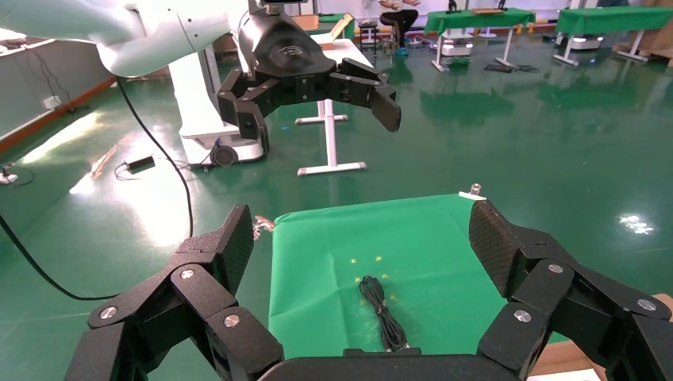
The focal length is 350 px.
What is the depth value of the spot at pixel [55, 81]?
Options: 5.28 m | 3.31 m
3.31 m
Depth to the spot at pixel [290, 232], please.
Options: 0.87 m | 0.41 m | 3.92 m | 1.85 m
0.87 m
What depth would a depth sensor at the camera report for the spot at pixel [83, 236]?
Options: 6.28 m | 3.43 m | 11.47 m | 1.88 m
1.88 m
What's the z-distance of the spot at pixel [543, 320] from the camera?
Options: 0.08 m | 0.04 m
0.08 m
Quick one: the spot at pixel [59, 239] or the spot at pixel [95, 175], which is farther out from the camera?
Options: the spot at pixel [95, 175] | the spot at pixel [59, 239]
the spot at pixel [95, 175]
I'd like to know the distance between the spot at pixel [543, 320] and the spot at pixel [16, 289].
Options: 2.16 m | 1.04 m | 0.50 m | 4.52 m
2.16 m
does the camera sit more than 0.8 m from the spot at pixel [16, 289]
Options: No | Yes
Yes
